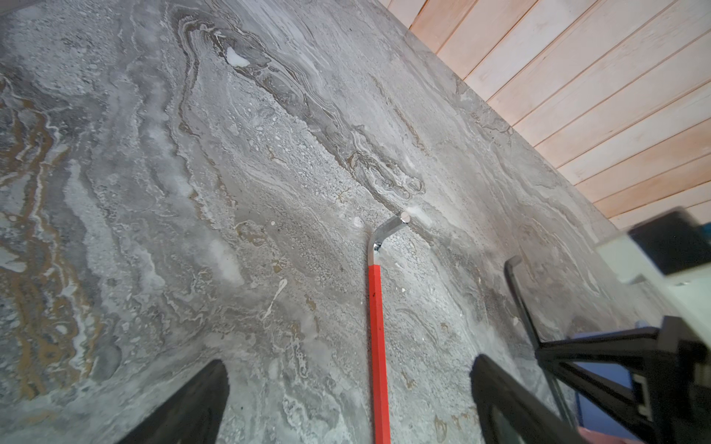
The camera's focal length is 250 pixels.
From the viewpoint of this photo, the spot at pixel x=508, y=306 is 28.9cm away.
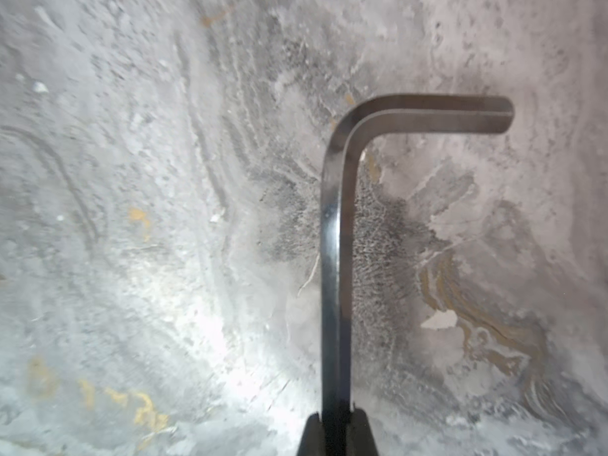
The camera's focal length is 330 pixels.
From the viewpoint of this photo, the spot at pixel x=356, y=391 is 12.4cm away.
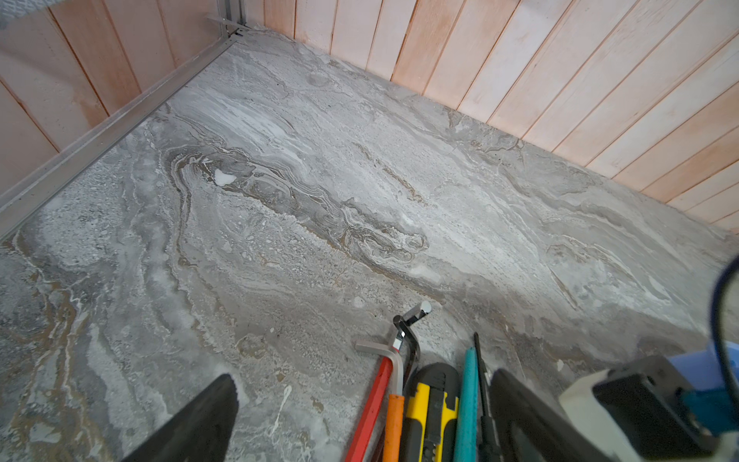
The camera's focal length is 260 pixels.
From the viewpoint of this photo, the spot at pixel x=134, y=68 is 33.4cm away.
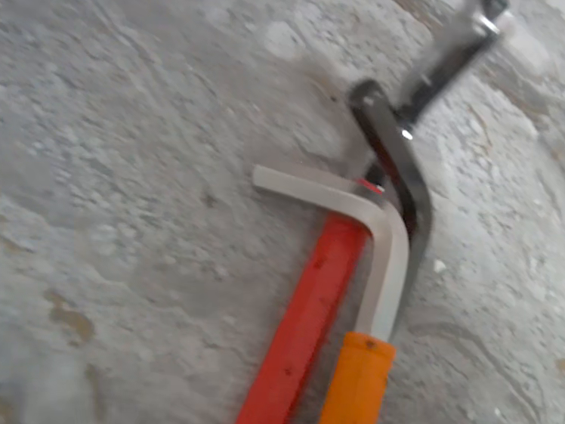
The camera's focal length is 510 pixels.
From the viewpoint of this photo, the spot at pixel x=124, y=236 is 12.2cm away.
